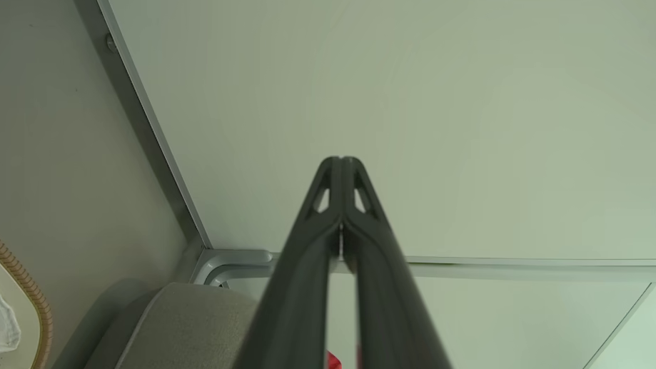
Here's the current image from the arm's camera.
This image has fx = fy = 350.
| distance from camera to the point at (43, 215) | 54.8 centimeters |
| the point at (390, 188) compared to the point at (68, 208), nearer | the point at (68, 208) |
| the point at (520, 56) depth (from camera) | 52.2 centimeters |
